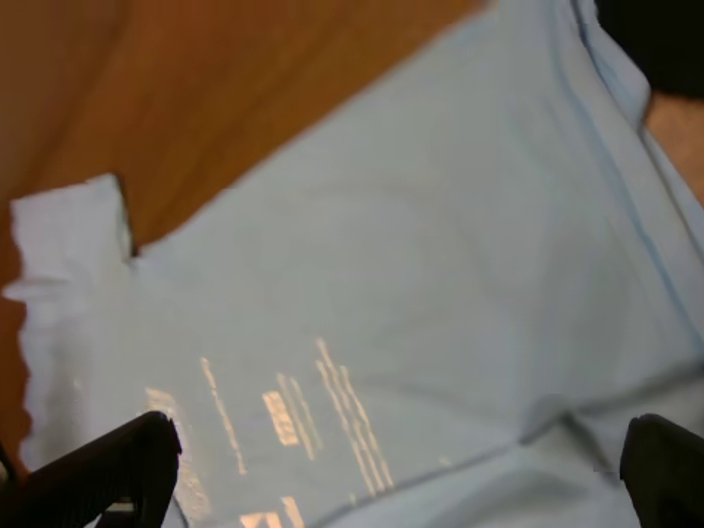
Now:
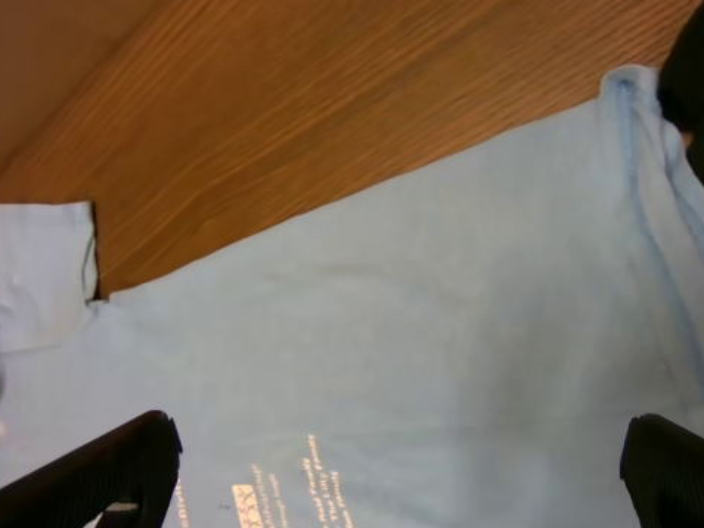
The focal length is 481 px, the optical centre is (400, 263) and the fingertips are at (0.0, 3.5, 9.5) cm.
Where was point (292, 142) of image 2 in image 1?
[274, 83]
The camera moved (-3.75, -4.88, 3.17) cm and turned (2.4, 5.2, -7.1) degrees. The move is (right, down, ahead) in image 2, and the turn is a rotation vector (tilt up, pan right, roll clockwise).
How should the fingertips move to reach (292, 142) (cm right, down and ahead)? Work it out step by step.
Match in image 1: (274, 83)
Lens distortion: small
Corrected for the turn = (274, 83) rotated by (-2.4, -5.2, 7.1) degrees = (251, 84)
Parallax in y = 84 - 142 = -58 px
Pixels from centre = 84 - 263 = -179 px
Depth = (focal length * move down - pixels from centre * move ahead) / parallax = (481 * (-4.88) - (-179) * 3.17) / (-58) = (-2347.28 - (-567.43)) / (-58) = -1779.85 / (-58) = 30.7 cm
Right of the camera = (x - centre x) * depth / focal length = (292 - 400) * 30.7 / 481 = -6.9 cm
Down from the camera = (y - centre y) * depth / focal length = (142 - 263) * 30.7 / 481 = -7.7 cm
From the fingertips = (right, down, depth) - fingertips = (-6.9, -7.7, 30.7) - (0.0, 3.5, 9.5) = (-6.9, -11.2, 21.2) cm
Between the fingers? no
